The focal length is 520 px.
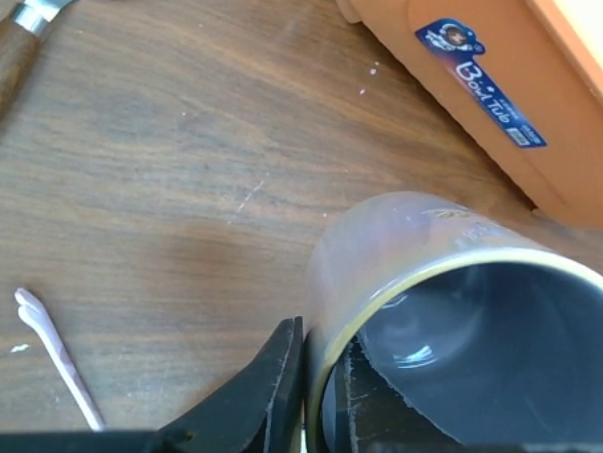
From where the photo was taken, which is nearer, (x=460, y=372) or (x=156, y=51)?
(x=460, y=372)

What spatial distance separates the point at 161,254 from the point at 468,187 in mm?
257

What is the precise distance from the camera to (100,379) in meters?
0.32

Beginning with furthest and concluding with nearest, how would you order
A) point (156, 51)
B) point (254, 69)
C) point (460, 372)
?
point (254, 69)
point (156, 51)
point (460, 372)

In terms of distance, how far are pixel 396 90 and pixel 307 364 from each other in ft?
1.06

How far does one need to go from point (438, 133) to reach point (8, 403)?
0.35 metres

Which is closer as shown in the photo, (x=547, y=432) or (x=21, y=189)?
(x=547, y=432)

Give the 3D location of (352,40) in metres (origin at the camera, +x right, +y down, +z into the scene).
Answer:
(0.039, -0.138, 0.389)

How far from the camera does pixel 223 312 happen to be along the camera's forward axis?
0.35m

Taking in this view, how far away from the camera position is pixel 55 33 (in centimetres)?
31.1

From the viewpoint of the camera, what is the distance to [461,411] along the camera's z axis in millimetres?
182

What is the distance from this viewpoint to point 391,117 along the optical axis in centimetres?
40.4

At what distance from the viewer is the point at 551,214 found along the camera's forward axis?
43.4cm

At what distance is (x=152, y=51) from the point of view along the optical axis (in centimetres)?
33.2

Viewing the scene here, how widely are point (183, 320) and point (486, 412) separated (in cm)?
21.7

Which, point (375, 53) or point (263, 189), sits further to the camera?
point (375, 53)

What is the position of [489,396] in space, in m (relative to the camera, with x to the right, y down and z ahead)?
(0.068, 0.062, 0.179)

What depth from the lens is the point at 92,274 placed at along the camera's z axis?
1.044 ft

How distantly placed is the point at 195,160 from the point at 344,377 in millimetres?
264

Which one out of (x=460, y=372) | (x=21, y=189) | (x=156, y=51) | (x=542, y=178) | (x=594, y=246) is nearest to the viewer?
(x=460, y=372)

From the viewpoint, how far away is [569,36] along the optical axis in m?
0.25

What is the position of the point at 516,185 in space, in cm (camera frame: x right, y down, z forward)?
(19.7, -3.8, 46.0)

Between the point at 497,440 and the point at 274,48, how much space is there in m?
0.29
